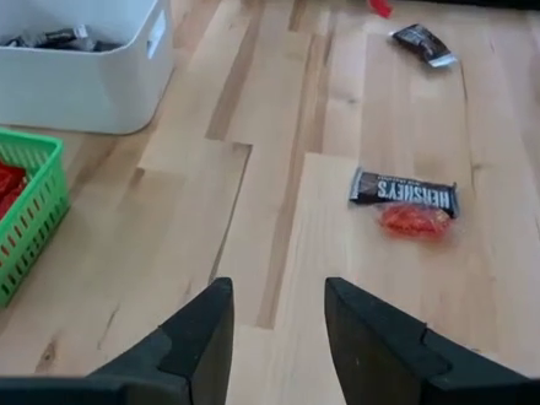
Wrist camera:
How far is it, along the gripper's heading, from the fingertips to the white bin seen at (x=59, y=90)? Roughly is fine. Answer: Approx. 225 mm.
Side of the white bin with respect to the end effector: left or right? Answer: The white bin? left.
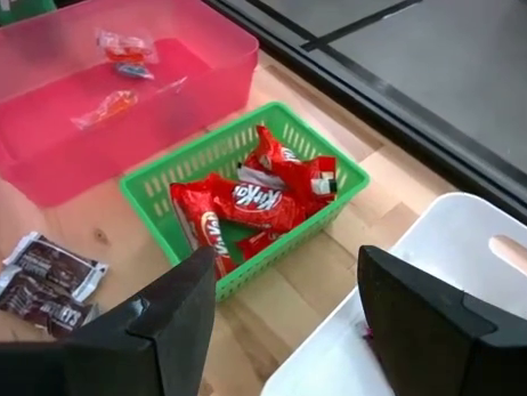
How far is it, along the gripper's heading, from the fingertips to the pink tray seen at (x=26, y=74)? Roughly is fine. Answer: Approx. 325 mm.
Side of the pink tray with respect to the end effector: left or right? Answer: The pink tray? left.
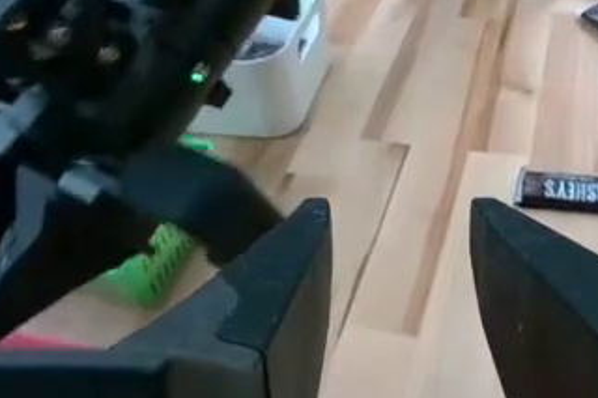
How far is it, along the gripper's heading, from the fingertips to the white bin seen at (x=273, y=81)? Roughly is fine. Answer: Approx. 342 mm.
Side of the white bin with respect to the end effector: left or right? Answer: The white bin? left.
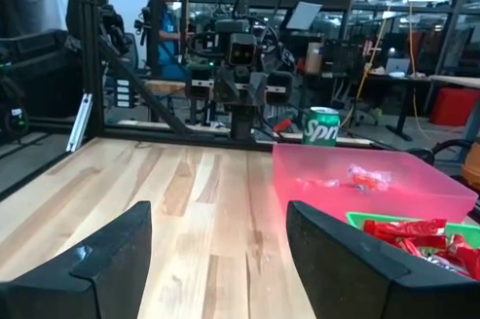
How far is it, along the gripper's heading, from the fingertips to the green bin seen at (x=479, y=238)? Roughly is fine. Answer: Approx. 203 mm.
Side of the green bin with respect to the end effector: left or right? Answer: The green bin? right.
